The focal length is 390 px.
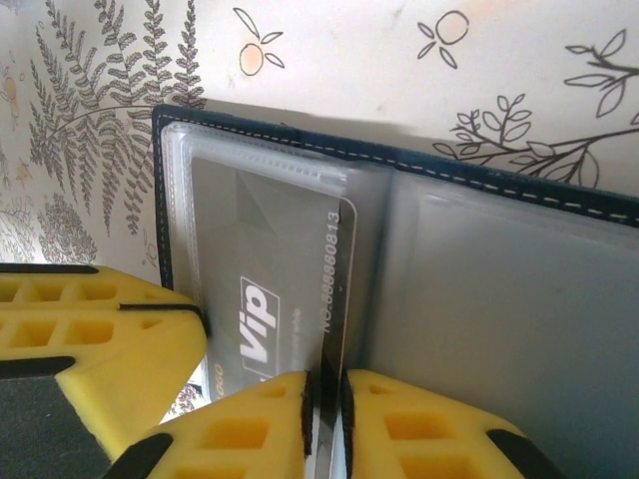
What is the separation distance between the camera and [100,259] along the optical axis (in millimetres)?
184

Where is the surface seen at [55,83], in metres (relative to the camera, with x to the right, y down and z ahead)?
(-0.118, -0.069, 0.171)

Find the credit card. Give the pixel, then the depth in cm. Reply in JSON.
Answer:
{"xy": [260, 259], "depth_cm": 9.4}

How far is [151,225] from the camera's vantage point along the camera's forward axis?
0.148 metres

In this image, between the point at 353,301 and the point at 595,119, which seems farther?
the point at 353,301

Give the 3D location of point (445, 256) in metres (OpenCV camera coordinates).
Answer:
(0.022, 0.003, 0.070)

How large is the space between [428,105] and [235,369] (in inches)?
3.48

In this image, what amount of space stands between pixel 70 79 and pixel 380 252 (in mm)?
160

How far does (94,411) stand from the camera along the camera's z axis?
0.291 ft

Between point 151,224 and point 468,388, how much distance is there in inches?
4.88

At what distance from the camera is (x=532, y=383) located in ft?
0.219

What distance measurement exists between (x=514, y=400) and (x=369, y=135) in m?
0.059

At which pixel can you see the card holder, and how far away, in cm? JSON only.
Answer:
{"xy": [499, 299], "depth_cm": 6.6}

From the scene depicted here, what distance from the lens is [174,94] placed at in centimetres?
12.2

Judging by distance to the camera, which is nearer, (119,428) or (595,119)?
(595,119)

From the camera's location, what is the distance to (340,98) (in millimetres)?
87

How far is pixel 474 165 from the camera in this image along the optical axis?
71mm

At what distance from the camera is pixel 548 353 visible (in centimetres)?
6.4

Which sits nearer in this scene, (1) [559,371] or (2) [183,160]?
(1) [559,371]
